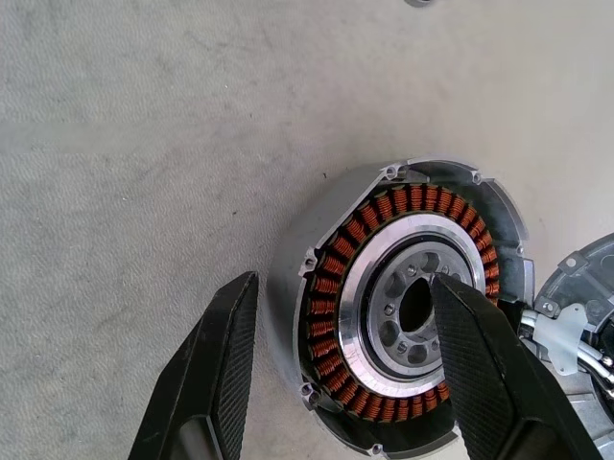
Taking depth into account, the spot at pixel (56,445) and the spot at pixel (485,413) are 11 cm apart.
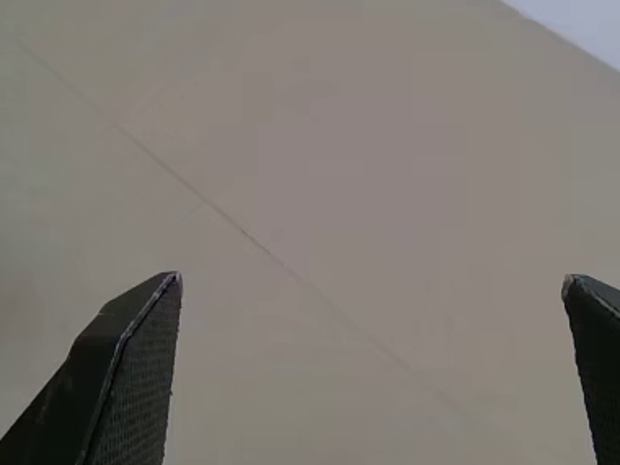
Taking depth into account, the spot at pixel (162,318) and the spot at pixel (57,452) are 3 cm apart.
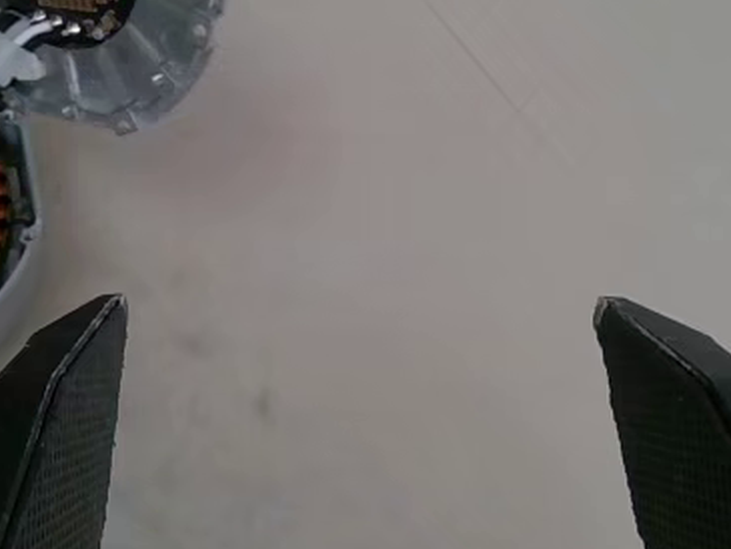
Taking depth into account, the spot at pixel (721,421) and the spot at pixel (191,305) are 15 cm apart.
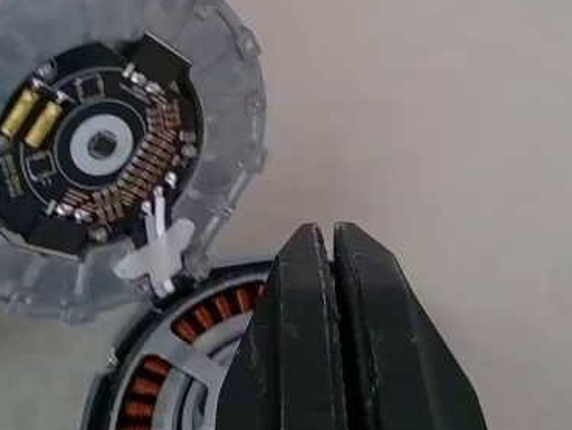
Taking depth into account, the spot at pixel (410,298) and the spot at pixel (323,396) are 2 cm apart.
